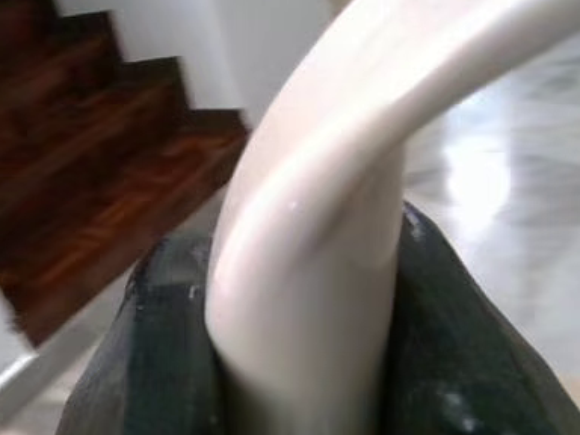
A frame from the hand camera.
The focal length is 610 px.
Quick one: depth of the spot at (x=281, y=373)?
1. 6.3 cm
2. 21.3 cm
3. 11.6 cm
1
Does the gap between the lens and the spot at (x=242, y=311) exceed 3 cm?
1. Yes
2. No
1
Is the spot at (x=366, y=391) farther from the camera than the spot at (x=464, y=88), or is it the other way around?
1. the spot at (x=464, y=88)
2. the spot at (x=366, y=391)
1
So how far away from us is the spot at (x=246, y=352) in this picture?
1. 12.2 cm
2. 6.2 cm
2
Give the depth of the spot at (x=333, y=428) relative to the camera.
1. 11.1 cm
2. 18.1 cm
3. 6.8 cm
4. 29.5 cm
3
